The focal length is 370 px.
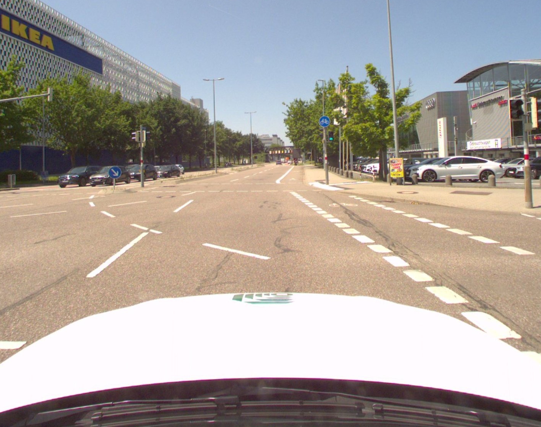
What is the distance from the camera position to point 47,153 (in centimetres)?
6135

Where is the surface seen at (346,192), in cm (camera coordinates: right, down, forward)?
(315, -92, 1580)

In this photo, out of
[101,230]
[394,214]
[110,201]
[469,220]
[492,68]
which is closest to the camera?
[101,230]

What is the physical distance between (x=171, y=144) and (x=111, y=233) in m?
69.9

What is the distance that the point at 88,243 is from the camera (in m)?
6.85

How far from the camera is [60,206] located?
1274 cm

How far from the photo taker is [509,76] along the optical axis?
126 ft

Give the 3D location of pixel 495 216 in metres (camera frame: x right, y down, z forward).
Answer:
(5.40, 0.02, 9.27)

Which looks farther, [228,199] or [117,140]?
[117,140]

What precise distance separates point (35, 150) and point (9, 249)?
206 feet

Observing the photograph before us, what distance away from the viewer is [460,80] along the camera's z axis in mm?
48970

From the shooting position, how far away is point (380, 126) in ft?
70.1

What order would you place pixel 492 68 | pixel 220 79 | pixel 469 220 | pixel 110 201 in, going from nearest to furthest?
pixel 469 220
pixel 110 201
pixel 220 79
pixel 492 68

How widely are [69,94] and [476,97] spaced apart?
5016 centimetres

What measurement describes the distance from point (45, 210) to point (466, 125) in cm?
6268

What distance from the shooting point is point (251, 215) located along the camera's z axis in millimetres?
9921

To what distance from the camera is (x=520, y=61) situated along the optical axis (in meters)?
34.8

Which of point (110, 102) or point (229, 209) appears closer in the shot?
point (229, 209)

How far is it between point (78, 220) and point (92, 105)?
143 ft

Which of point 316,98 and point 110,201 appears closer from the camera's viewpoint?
point 110,201

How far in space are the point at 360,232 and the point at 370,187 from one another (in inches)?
400

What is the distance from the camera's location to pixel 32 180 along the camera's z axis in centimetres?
4203

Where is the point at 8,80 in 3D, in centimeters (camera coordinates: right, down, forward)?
(-2771, -1381, 3664)
